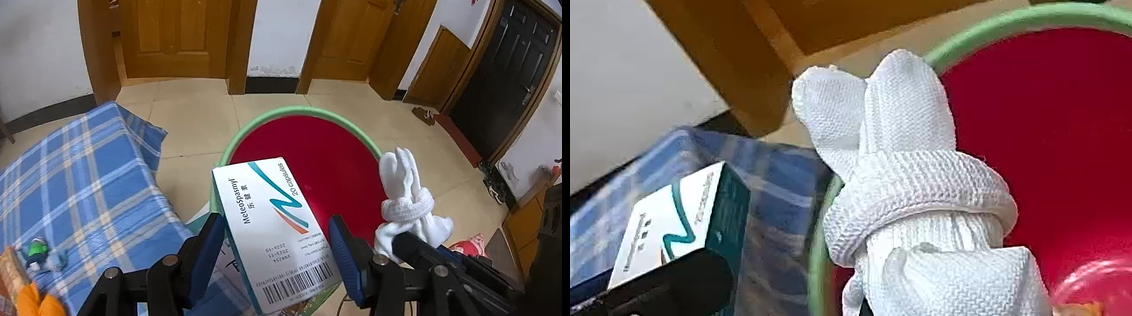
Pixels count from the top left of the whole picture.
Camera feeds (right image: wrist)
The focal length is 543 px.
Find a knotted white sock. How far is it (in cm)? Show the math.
Position in the image: (927, 224)
Edges: (828, 254), (1008, 190)
Size in the image = sqrt((1008 - 828)^2 + (254 - 190)^2) = 191 px
Actual size ≈ 4.1 cm
Depth = focal length * actual size / size in the image = 543 * 4.1 / 191 = 11.7 cm
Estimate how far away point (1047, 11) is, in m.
0.308
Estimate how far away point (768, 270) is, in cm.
41.1
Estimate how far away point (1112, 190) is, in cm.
41.2
